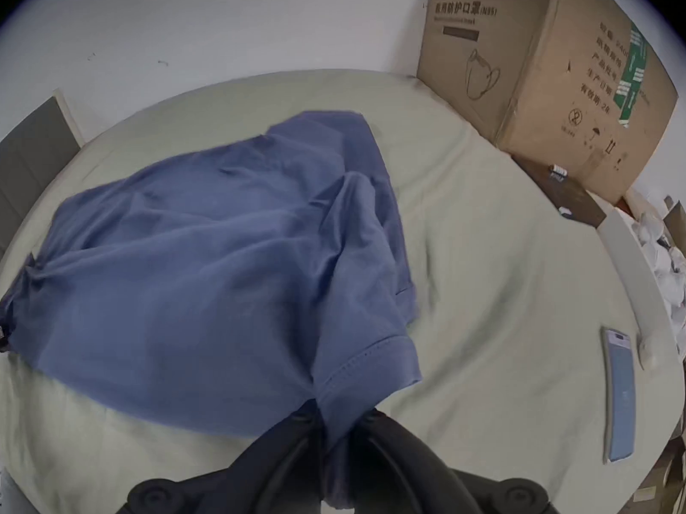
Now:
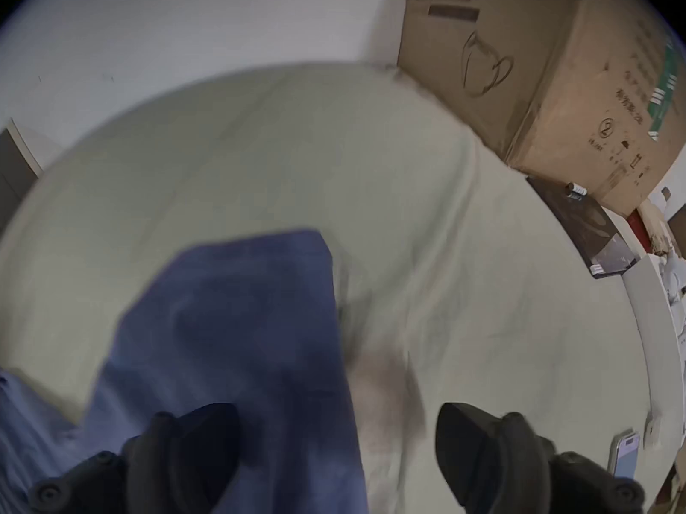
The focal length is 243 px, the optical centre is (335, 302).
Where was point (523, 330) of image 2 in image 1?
[499, 218]
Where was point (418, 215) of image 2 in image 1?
[427, 159]
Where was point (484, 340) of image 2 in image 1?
[471, 214]
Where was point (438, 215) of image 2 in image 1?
[440, 161]
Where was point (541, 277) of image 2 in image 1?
[513, 200]
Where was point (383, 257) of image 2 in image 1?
[406, 172]
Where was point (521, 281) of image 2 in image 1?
[496, 198]
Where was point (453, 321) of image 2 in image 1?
[450, 202]
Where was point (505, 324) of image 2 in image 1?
[484, 212]
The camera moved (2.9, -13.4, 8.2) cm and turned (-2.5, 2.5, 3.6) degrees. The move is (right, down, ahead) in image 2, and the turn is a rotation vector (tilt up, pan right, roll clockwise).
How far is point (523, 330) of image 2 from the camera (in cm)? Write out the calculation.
Match in image 1: (499, 218)
Lens distortion: too large to triangulate
Estimated depth ≈ 14.1 cm
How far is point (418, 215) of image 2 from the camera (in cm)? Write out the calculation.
Match in image 1: (427, 159)
Lens distortion: too large to triangulate
Estimated depth ≈ 18.0 cm
